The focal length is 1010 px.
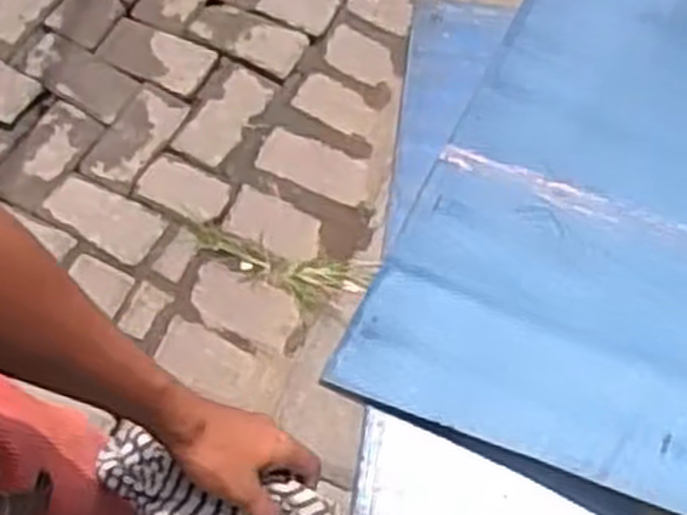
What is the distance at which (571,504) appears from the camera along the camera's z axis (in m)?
1.49

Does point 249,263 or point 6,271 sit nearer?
point 6,271

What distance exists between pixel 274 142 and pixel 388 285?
327 mm

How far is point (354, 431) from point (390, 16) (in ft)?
2.60

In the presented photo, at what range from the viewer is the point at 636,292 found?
1586 millimetres

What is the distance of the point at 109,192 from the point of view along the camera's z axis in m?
1.67

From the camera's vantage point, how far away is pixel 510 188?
171.9 centimetres

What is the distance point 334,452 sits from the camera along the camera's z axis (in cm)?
151.6

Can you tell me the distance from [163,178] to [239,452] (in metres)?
1.06

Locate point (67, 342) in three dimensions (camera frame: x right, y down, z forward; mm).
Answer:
(-156, 48, 560)

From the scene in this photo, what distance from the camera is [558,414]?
149.4cm

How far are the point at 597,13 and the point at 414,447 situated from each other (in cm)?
91.9

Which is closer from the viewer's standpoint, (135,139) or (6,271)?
(6,271)

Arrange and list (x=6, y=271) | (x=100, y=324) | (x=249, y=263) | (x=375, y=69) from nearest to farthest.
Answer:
(x=6, y=271) → (x=100, y=324) → (x=249, y=263) → (x=375, y=69)

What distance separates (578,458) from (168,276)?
0.67 metres

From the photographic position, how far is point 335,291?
63.65 inches

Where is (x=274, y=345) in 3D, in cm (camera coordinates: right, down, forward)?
(-11.0, 13.8, 157.9)

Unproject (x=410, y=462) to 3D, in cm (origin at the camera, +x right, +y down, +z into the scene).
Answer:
(9.7, 30.5, 151.2)

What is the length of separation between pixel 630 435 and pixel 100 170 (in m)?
0.93

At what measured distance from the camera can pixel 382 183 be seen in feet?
5.62

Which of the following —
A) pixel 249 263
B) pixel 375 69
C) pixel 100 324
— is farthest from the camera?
pixel 375 69

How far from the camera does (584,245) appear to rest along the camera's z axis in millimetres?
1651
